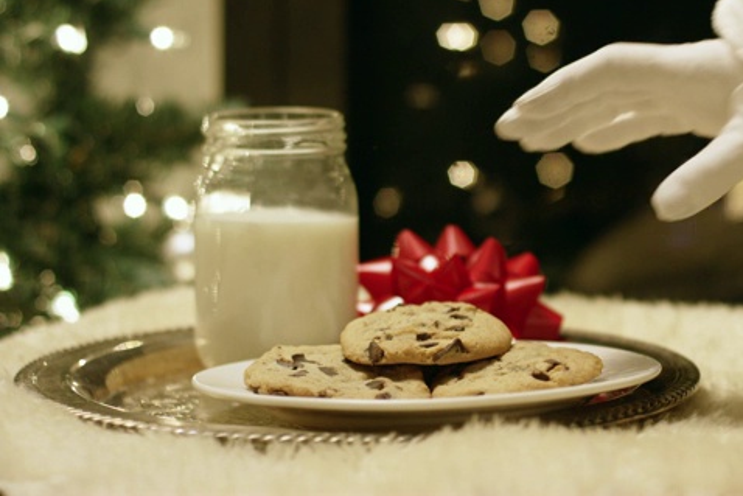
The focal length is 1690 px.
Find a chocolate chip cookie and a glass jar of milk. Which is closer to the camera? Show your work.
Chocolate chip cookie: pixel (330, 375), depth: about 72.8 cm
Glass jar of milk: pixel (272, 232), depth: about 85.8 cm
Depths: 72.8 < 85.8
Closer: chocolate chip cookie
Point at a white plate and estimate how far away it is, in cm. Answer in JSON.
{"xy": [440, 408], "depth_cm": 67.6}
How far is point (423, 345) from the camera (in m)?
0.726
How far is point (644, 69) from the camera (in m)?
0.769
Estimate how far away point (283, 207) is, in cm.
88.9
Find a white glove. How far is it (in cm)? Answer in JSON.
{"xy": [662, 108], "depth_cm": 78.9}
